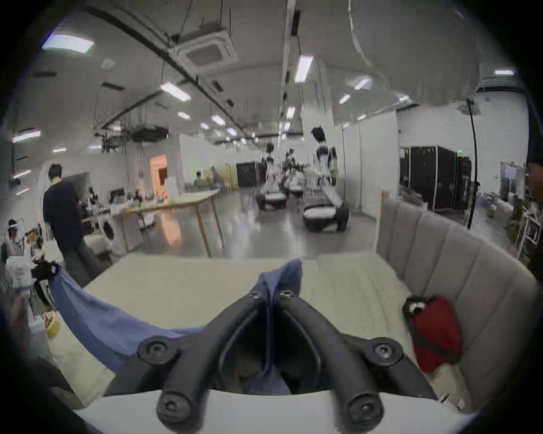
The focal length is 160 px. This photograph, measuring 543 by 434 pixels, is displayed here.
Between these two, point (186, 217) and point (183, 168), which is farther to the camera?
point (183, 168)

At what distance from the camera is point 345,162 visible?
3365mm

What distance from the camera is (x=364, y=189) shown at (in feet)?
8.847

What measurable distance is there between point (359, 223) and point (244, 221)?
222.5 cm

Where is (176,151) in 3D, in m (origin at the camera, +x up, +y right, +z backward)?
(2.856, -4.162, -5.837)

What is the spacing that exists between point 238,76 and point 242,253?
679.6 cm

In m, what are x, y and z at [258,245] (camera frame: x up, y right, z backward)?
(-0.392, -0.186, -2.190)

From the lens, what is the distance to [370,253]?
0.851 meters

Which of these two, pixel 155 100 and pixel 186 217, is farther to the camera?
pixel 155 100

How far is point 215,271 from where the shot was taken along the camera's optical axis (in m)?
0.869

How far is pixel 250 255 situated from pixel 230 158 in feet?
22.409

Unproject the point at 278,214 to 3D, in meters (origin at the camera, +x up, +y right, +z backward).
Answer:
(0.053, 0.153, -3.443)

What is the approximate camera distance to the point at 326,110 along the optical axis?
4.653 meters

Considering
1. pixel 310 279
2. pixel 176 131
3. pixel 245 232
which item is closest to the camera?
pixel 310 279

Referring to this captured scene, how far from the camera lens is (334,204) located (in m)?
2.284

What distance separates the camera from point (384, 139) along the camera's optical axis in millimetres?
1870

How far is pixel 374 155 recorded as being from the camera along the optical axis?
7.271ft

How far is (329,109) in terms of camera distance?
4614 millimetres

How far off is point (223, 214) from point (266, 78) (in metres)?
5.856

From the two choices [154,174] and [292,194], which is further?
[154,174]

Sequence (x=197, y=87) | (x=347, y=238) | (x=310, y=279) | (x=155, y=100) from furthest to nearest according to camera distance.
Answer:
(x=155, y=100) → (x=197, y=87) → (x=347, y=238) → (x=310, y=279)

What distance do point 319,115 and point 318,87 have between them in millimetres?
1178

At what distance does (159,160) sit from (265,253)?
282.87 inches
